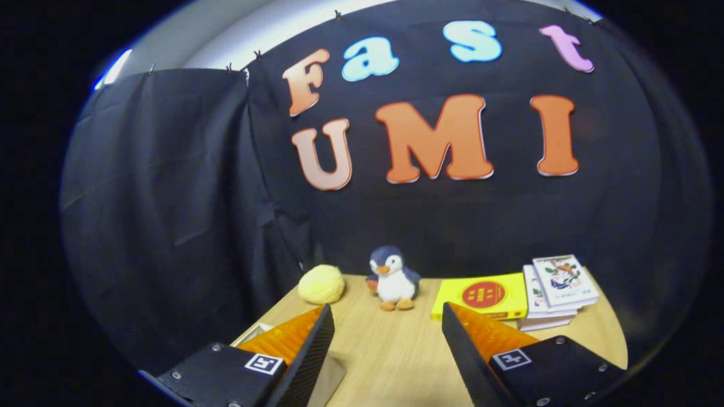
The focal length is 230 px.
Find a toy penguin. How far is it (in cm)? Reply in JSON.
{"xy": [391, 279], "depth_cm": 64.4}
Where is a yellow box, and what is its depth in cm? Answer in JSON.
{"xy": [482, 296], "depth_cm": 53.4}
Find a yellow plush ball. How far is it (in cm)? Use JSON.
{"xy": [321, 284], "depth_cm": 68.6}
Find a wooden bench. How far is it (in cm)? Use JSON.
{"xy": [405, 364], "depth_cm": 41.6}
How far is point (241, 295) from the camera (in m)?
0.909
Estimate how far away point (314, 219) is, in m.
1.049
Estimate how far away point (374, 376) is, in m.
0.390
